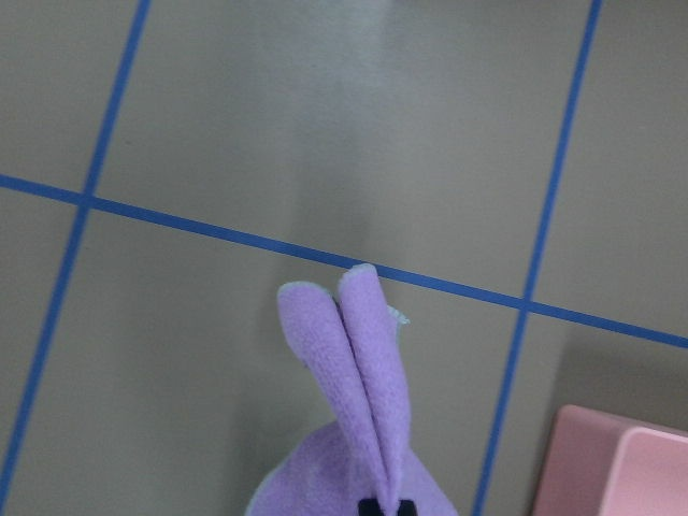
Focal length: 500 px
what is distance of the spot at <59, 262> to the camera roughly 413mm
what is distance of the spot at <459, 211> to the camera roughly 456mm
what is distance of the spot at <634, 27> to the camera roughly 483mm
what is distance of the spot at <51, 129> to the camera roughly 415mm
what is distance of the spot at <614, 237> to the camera roughly 475mm
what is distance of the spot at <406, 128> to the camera roughly 452mm
